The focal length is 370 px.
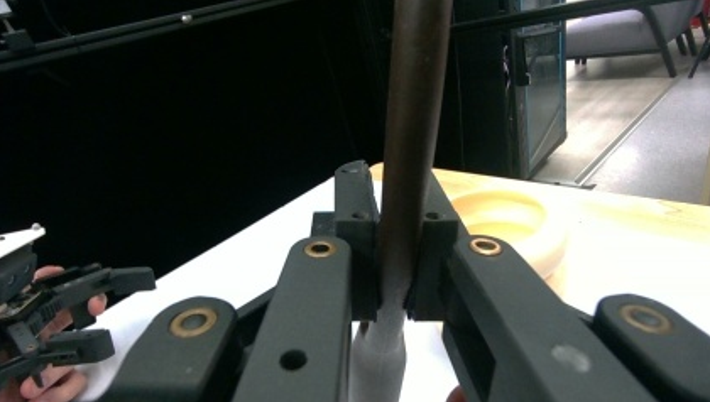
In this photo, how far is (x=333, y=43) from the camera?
1.343 m

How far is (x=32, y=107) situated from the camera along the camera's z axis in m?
0.906

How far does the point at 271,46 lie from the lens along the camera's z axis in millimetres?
1207

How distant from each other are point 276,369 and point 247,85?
1.253m

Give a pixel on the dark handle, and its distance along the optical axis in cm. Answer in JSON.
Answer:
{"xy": [415, 125], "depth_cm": 6.7}

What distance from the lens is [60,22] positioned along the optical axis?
33.98 inches

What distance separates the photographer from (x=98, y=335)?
0.269 metres

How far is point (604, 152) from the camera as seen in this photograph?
1916 millimetres

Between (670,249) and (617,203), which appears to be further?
(617,203)

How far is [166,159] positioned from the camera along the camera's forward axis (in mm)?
1101

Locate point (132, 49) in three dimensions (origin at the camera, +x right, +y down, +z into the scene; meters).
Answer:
(-0.603, -0.411, 0.989)

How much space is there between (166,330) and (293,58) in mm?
1325

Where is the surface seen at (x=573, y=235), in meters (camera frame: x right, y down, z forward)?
(0.220, 0.035, 0.368)

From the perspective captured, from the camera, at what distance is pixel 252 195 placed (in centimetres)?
128.5

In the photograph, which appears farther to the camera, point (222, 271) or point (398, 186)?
point (222, 271)

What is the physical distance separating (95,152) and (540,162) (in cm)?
185.2

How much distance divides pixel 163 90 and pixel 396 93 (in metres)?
1.172

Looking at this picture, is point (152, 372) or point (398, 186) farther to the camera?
point (398, 186)
